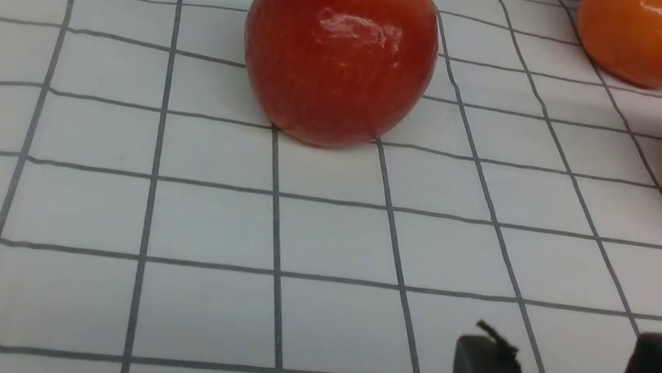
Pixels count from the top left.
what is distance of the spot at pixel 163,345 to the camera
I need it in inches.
About 8.5 in.

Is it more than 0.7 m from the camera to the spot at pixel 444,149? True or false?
False.

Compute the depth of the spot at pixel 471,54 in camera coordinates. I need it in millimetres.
It's roughly 395 mm from the lens.

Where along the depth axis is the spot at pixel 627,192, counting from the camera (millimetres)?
337 mm.

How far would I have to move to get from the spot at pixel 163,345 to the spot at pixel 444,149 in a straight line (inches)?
About 6.5 in.

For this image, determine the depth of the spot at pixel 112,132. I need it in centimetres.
Around 27.5 cm.

